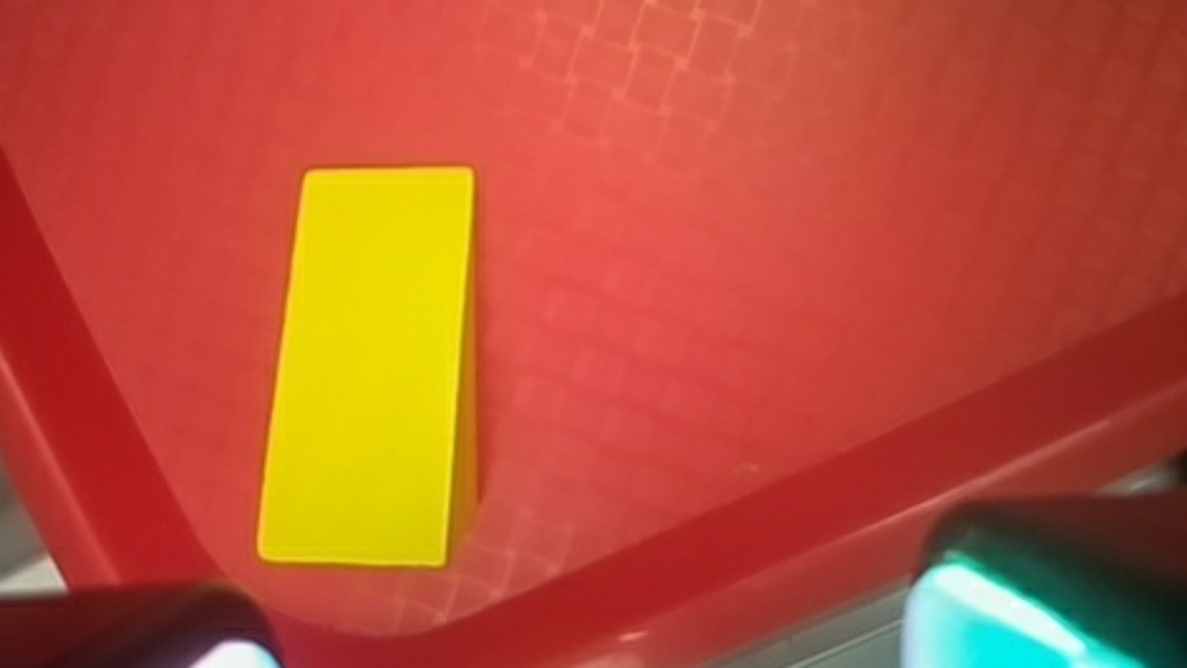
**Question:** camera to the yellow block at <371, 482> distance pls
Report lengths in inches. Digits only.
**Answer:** 5.8

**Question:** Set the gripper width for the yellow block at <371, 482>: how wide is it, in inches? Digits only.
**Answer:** 1.4

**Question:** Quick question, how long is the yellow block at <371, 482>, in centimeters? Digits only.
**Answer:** 7.0

